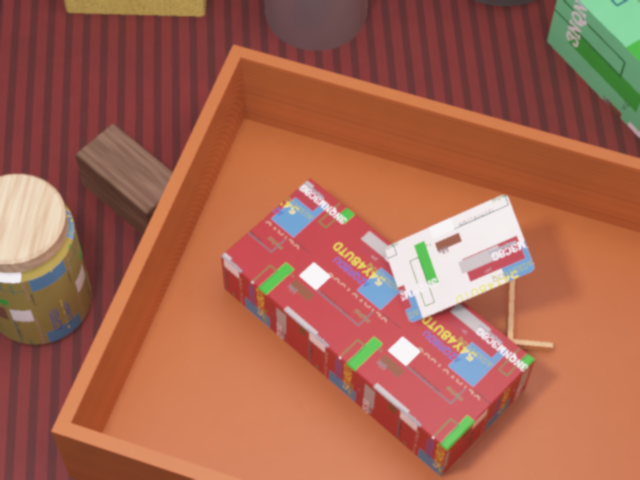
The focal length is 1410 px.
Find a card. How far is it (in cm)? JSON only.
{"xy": [459, 258], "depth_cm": 88.1}
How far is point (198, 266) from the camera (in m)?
0.955
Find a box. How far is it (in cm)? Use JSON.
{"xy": [369, 329], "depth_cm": 88.1}
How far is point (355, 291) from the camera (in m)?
0.895
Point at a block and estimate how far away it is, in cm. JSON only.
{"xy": [123, 176], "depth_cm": 94.7}
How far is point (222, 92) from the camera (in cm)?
94.0
